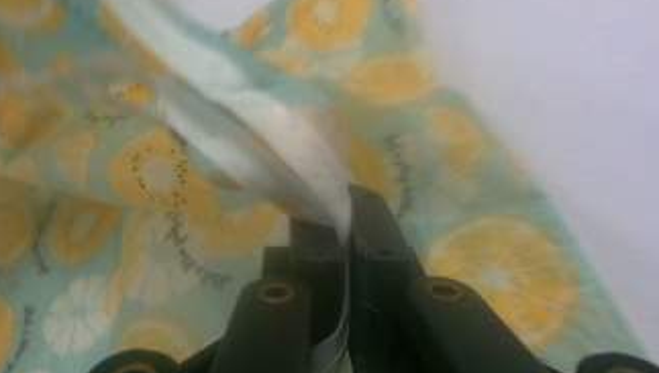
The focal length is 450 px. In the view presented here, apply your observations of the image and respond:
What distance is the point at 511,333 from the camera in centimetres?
6.4

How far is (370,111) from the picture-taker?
20.9 centimetres

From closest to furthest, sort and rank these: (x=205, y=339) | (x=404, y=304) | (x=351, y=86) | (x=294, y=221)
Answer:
(x=404, y=304) < (x=294, y=221) < (x=205, y=339) < (x=351, y=86)

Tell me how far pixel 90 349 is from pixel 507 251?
0.574 feet

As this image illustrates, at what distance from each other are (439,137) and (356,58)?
6.2 cm

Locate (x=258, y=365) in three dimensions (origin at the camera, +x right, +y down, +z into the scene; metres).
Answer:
(-0.009, 0.023, 0.056)

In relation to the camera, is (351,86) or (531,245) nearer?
(531,245)

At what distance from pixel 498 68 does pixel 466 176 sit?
0.079 m

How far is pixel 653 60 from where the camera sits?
0.220 m

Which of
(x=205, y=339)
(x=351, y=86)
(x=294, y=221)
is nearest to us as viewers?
(x=294, y=221)

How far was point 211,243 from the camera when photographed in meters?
0.182

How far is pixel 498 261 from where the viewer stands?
0.171m

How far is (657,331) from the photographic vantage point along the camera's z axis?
15.8 centimetres

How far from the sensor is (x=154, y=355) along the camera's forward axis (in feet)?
0.195

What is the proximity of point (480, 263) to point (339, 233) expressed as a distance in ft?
0.324

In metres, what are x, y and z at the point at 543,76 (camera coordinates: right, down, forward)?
(0.104, -0.054, 0.226)

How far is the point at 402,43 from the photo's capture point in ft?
0.716

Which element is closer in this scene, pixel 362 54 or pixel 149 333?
pixel 149 333

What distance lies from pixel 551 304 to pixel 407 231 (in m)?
0.058

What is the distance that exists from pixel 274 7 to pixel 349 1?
0.148 ft

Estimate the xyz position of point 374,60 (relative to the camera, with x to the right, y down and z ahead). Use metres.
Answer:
(0.021, -0.062, 0.220)

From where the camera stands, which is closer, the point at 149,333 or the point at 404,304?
the point at 404,304

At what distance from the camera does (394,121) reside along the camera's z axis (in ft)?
0.667
